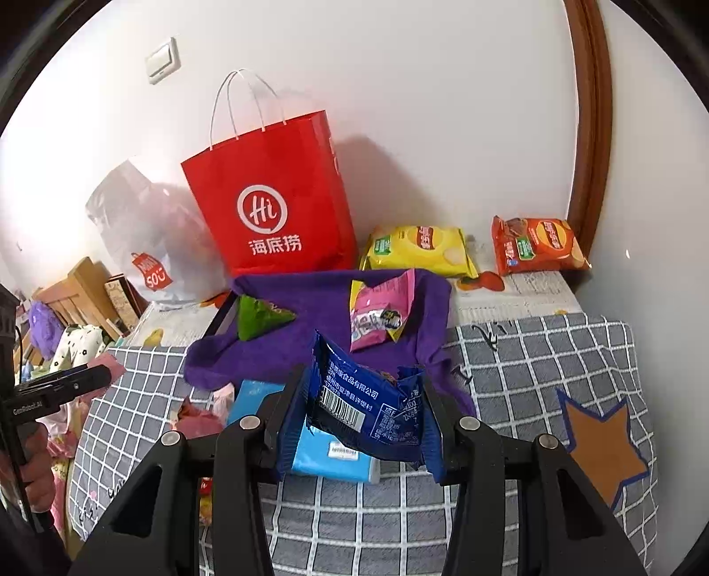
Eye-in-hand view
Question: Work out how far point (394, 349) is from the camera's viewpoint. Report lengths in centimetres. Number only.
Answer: 34.9

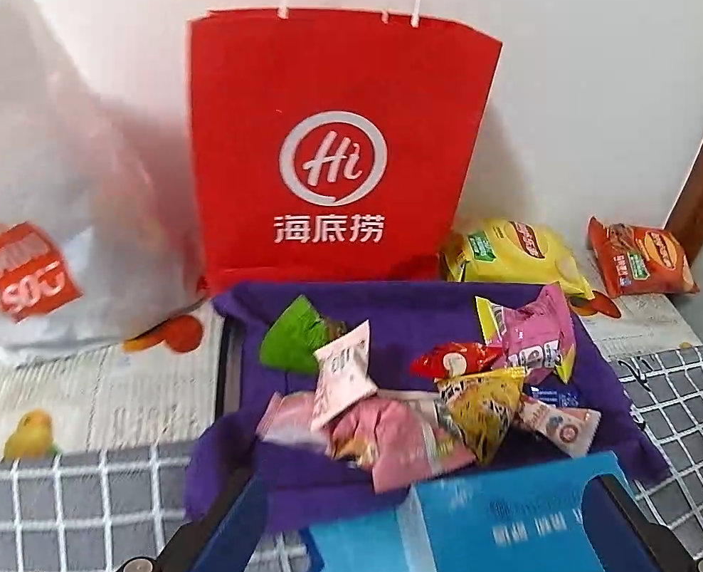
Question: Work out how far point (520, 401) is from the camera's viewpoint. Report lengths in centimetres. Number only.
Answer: 31.5

